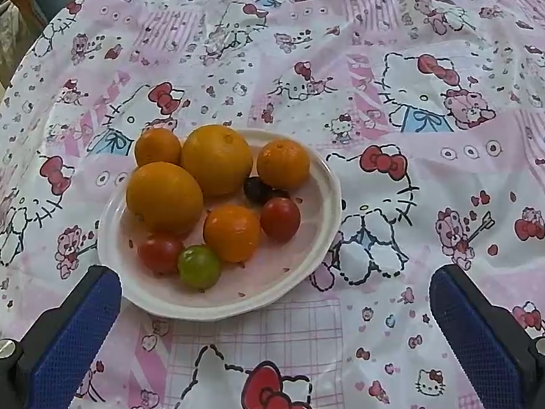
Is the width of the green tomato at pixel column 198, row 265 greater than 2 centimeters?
Yes.

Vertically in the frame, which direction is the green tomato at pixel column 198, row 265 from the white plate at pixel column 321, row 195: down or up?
Down.

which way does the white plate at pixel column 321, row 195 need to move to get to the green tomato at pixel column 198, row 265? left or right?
Left.

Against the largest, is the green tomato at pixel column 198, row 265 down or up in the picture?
Down.

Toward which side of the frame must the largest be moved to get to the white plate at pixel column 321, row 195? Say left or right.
Right.

